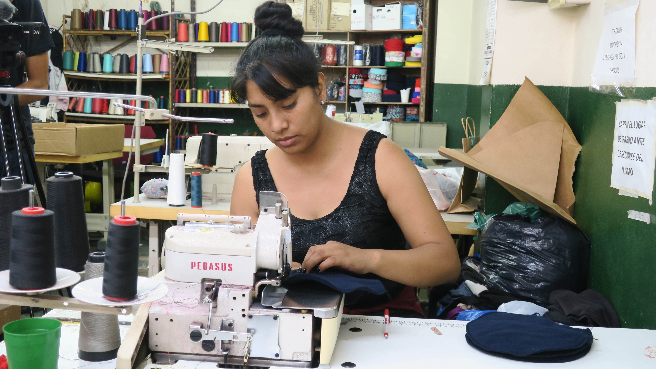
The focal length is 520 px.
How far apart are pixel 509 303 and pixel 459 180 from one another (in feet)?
3.88

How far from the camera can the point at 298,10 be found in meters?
4.55

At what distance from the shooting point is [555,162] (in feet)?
6.59

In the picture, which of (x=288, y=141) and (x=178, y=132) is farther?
(x=178, y=132)

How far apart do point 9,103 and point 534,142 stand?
1850 millimetres

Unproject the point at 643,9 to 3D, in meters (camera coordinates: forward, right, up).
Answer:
(1.45, 0.87, 0.48)

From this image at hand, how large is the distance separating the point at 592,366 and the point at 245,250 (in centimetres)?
68

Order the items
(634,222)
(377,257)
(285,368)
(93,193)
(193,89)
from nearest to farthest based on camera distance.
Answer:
(285,368), (377,257), (634,222), (93,193), (193,89)

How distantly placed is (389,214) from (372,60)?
461 cm

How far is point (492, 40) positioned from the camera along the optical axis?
2.40 meters

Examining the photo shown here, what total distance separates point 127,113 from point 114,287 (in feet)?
21.4

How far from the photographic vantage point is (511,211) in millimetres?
2033

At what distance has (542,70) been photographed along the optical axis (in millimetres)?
2232

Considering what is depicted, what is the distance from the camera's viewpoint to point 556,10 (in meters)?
2.18

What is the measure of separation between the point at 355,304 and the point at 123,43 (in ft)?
21.5

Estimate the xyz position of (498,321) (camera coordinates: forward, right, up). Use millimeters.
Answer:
(1109, 361, -289)

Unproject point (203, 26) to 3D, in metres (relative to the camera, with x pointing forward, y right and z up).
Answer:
(6.30, -1.50, 1.90)

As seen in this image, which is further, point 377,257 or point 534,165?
point 534,165

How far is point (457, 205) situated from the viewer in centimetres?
250

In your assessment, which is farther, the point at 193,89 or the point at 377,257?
the point at 193,89

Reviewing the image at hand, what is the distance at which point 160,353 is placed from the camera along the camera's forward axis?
0.98 meters

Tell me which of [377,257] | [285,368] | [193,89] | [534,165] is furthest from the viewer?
[193,89]

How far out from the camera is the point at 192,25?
20.9ft
